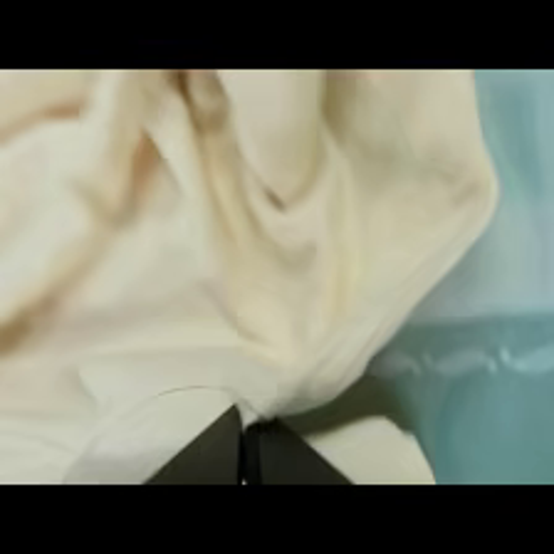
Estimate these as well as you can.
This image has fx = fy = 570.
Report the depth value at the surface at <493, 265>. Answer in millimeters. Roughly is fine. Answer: 234mm
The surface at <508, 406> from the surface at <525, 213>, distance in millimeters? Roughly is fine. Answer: 82mm
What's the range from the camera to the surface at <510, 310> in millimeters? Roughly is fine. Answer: 236mm
